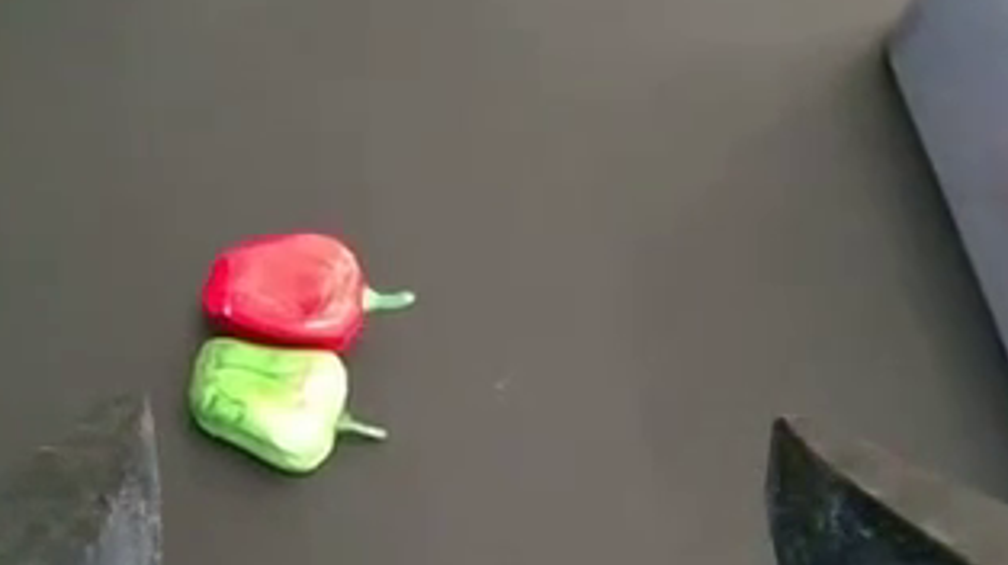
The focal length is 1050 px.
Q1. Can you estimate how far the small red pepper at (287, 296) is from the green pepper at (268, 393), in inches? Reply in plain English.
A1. The actual distance between the green pepper at (268, 393) and the small red pepper at (287, 296) is close to 1.0 in.

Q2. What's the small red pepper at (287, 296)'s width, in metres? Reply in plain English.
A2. The estimated width of the small red pepper at (287, 296) is 0.027 m.

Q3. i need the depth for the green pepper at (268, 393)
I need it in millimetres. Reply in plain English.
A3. From the lens, the green pepper at (268, 393) is about 242 mm away.

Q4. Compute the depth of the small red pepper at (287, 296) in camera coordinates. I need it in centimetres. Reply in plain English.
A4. From the viewpoint of this photo, the small red pepper at (287, 296) is 25.0 cm away.

